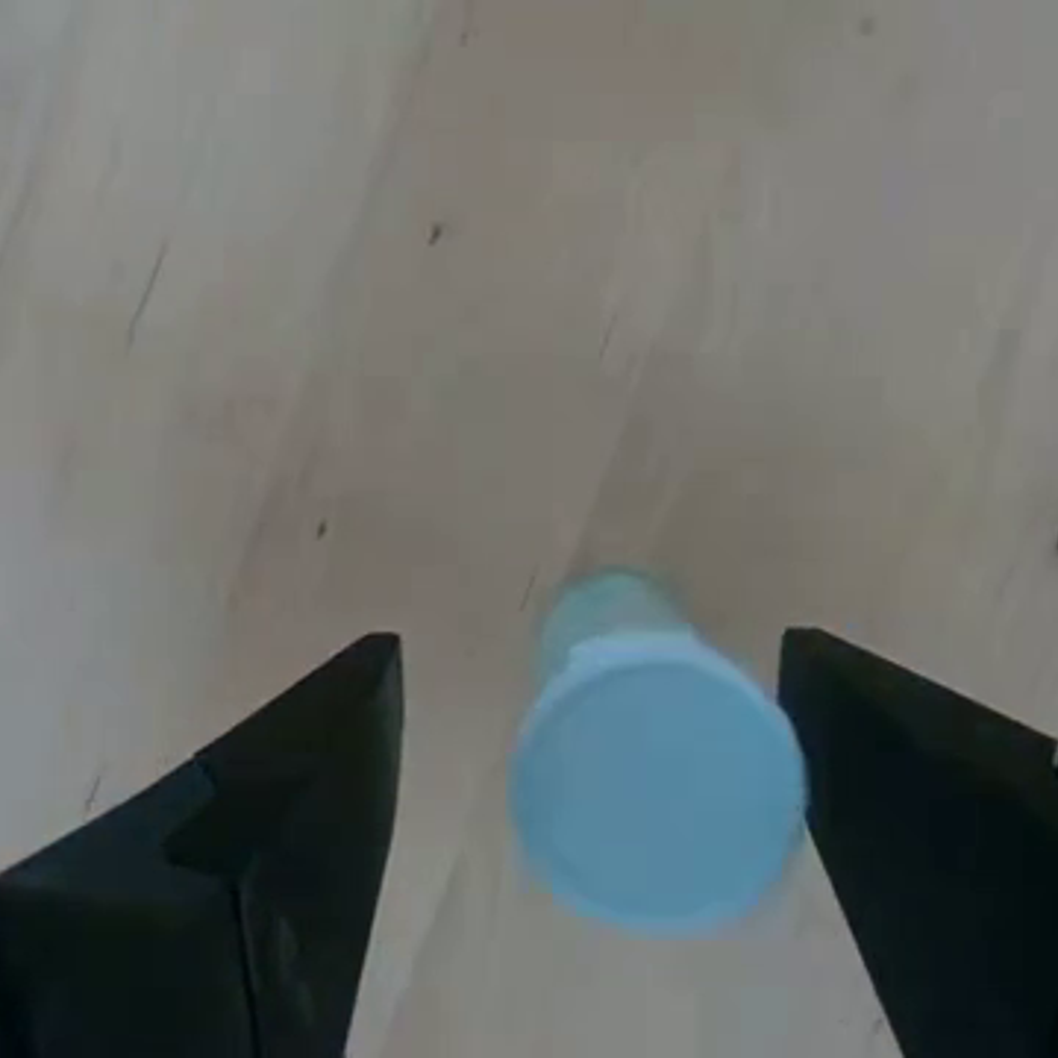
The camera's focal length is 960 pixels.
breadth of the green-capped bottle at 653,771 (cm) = 2.7
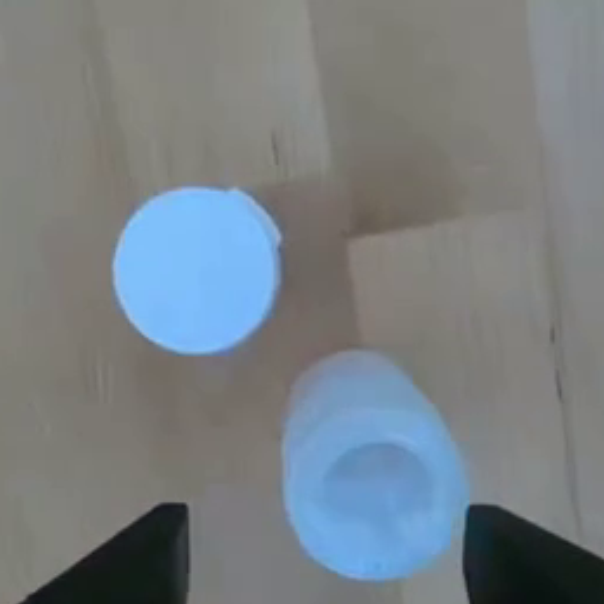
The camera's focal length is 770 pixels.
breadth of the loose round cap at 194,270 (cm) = 2.7
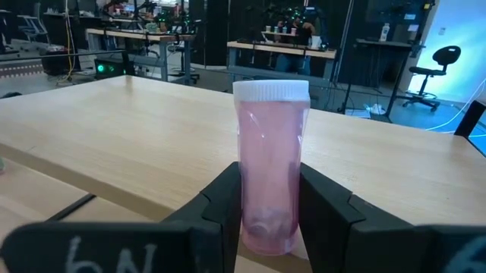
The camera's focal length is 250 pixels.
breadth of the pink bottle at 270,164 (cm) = 2.1
